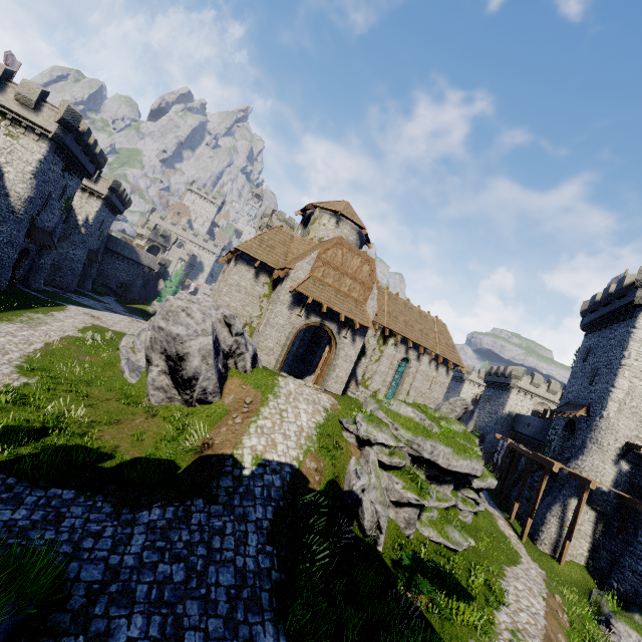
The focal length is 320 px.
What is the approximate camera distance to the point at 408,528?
14086 millimetres

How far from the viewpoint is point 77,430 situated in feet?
38.1

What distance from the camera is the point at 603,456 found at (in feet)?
76.6

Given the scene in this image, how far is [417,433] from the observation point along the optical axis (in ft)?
53.0

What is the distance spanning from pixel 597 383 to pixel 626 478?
755 centimetres

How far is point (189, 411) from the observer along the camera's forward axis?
14844mm

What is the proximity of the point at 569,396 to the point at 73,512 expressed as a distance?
3864 cm

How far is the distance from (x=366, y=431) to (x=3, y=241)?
33.3 m

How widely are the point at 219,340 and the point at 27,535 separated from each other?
941 centimetres

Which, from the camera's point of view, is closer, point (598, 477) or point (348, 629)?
point (348, 629)

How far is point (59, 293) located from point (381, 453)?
4397 cm

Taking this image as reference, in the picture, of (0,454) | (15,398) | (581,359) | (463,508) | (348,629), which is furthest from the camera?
(581,359)

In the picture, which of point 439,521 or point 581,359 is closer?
point 439,521

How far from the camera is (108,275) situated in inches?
2435

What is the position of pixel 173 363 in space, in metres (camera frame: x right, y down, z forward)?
(-6.71, 1.93, 14.55)

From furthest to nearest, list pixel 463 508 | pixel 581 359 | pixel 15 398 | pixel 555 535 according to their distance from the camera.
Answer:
pixel 581 359 → pixel 555 535 → pixel 463 508 → pixel 15 398

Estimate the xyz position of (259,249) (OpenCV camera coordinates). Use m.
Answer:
(-4.05, -4.71, 21.06)

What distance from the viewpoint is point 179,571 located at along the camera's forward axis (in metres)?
7.17

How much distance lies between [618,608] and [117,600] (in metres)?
25.3

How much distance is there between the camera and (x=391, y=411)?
56.8 feet

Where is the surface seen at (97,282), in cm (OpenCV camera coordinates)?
(-4226, -731, 6078)

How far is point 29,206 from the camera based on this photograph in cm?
2789
